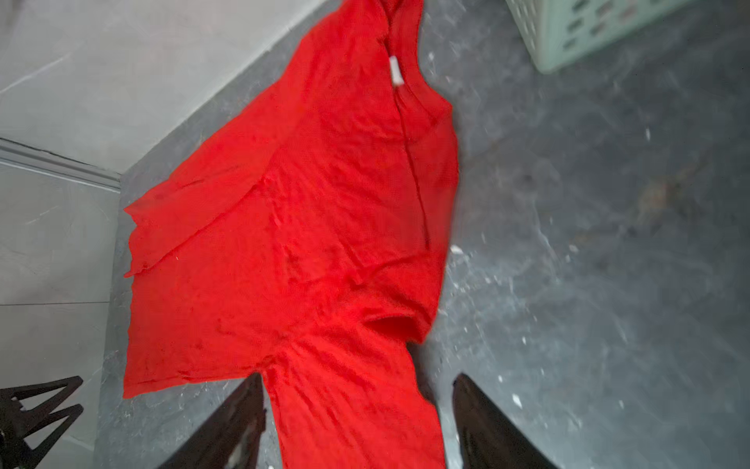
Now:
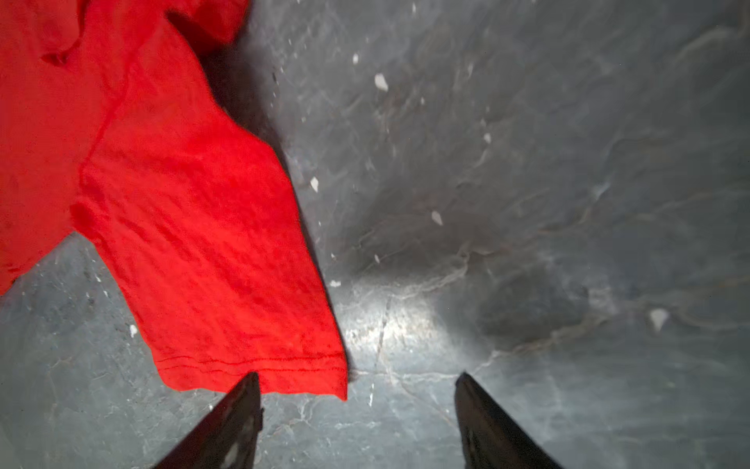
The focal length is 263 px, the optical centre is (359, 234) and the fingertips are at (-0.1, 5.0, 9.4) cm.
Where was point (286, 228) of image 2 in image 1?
[432, 460]
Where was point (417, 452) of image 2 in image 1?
out of view
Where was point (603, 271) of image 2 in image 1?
out of view
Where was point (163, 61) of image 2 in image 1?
[374, 325]
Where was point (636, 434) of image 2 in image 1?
out of view
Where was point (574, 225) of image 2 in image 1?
out of view
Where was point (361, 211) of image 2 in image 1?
out of view
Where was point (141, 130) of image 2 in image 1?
[336, 344]
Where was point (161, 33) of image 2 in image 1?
[381, 317]
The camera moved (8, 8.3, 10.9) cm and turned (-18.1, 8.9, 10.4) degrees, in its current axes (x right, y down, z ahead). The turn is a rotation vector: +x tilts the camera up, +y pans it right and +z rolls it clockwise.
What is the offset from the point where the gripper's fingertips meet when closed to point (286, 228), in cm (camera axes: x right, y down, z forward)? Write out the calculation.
Match in image 1: (432, 460)
Lens distortion: small
Without the rotation = (432, 460) rotated by (18.1, -8.9, -10.4) degrees = (406, 329)
Parallax in x = 406 - 286 = 120 px
Pixels from centre = 406 - 359 = 47 px
Depth = (focal length · move right - pixels from centre · move ahead) / parallax = (263 · 8 - 47 · 10.9) / 120 = (2104 - 512.3) / 120 = 1591.7 / 120 = 13.3 cm
Right of the camera = (x - centre x) · depth / focal length = (286 - 359) · 13.3 / 263 = -3.7 cm
Down from the camera = (y - centre y) · depth / focal length = (228 - 234) · 13.3 / 263 = -0.3 cm
From the fingertips = (right, down, depth) - fingertips = (-3.7, -0.3, 13.3) - (-0.1, 5.0, 9.4) = (-3.6, -5.3, 3.9) cm
Between the fingers? no
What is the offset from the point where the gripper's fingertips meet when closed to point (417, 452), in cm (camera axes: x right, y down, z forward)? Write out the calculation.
Match in image 1: out of view, so can't triangulate
Estimated depth ≈ 13.5 cm
Right of the camera ≈ 3.0 cm
Down from the camera ≈ 10.5 cm
From the fingertips = (right, down, depth) - fingertips = (3.0, 10.5, 13.5) - (-0.1, 5.0, 9.4) = (3.1, 5.5, 4.1) cm
Between the fingers? no
